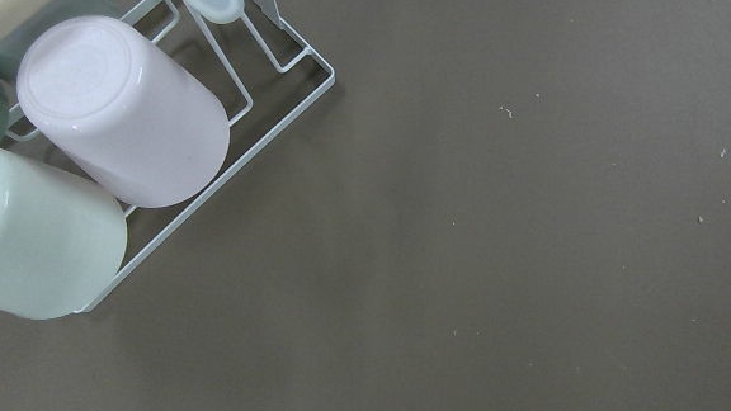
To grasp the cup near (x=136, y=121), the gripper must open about 63 millimeters.
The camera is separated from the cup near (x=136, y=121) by 253 millimeters.
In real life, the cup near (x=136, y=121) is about 99 millimeters long.
